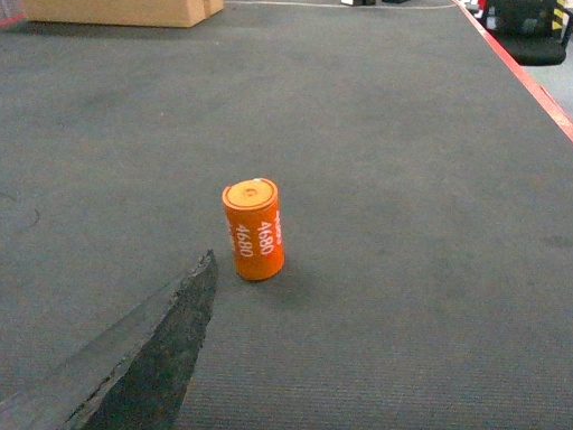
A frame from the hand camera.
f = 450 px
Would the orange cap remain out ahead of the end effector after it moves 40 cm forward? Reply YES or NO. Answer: NO
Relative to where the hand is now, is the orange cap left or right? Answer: left
